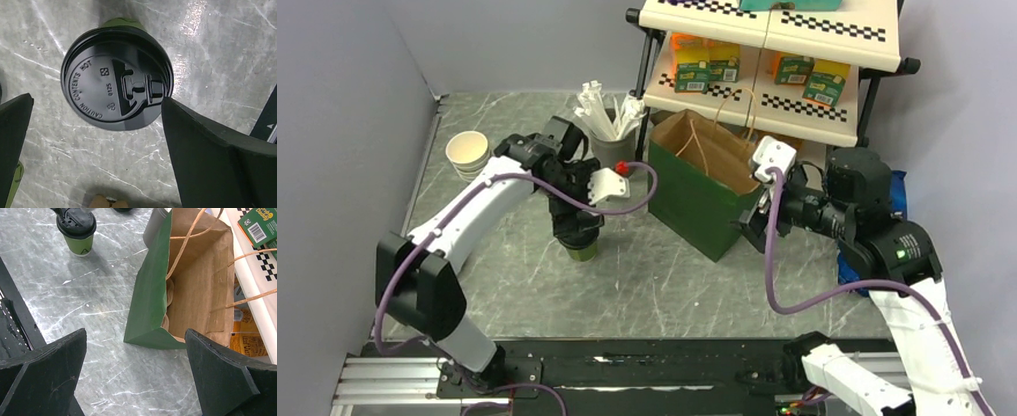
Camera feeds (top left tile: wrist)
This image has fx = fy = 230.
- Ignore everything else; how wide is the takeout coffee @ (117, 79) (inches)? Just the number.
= 3.4
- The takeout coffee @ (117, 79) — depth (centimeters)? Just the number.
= 16.9
